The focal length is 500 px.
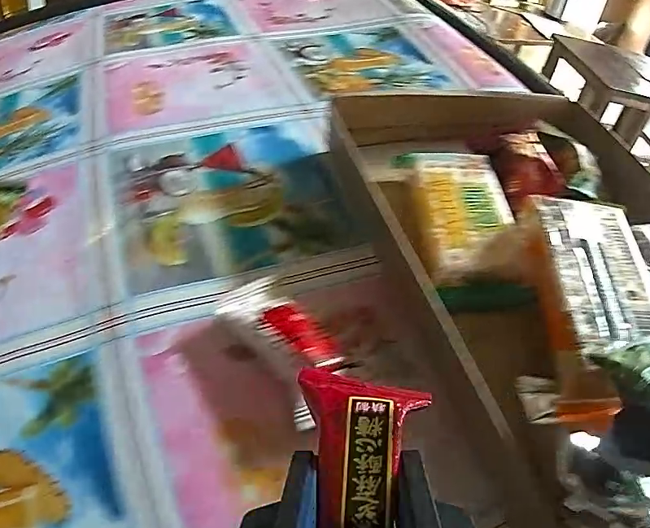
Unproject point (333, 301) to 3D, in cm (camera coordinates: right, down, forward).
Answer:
(0.4, 1.8, 24.0)

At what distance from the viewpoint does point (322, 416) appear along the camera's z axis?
0.115 m

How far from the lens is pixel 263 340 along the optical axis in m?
0.203

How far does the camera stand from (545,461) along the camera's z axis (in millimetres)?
183

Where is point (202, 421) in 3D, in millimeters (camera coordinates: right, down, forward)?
(-50, 62, 191)

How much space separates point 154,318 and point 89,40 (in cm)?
36.3

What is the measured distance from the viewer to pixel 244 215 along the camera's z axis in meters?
0.274

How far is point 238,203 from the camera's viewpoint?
0.915ft

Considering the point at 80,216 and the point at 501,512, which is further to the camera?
the point at 80,216

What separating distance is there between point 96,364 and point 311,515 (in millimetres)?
148

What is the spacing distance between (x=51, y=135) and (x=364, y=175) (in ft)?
0.758

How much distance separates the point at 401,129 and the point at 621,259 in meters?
0.163

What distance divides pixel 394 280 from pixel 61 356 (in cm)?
16.6

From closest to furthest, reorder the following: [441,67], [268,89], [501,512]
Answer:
1. [501,512]
2. [268,89]
3. [441,67]

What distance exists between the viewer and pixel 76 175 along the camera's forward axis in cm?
28.5

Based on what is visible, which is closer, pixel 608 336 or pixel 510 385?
pixel 608 336

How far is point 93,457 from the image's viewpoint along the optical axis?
17.5 centimetres

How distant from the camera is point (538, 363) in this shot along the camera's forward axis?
0.729ft

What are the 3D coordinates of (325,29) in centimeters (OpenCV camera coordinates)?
(-0.2, -23.4, 46.0)

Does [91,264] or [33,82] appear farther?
[33,82]

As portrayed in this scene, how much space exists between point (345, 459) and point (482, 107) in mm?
287

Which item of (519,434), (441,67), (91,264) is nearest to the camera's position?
(519,434)

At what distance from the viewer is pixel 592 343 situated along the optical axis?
183mm
